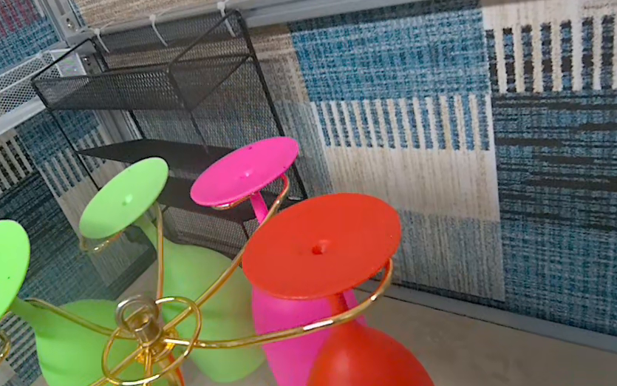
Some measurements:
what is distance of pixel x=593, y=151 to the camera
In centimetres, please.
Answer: 50.7 centimetres, roughly.
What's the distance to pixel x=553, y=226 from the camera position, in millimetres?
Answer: The depth is 568 millimetres.
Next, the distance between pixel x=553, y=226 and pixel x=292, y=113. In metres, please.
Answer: I'd say 0.324 metres.
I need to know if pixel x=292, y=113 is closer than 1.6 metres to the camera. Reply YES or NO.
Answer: YES.
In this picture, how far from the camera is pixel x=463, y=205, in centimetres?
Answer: Estimated at 61.2 centimetres.
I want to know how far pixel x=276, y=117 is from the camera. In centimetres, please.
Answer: It's 62.2 centimetres away.
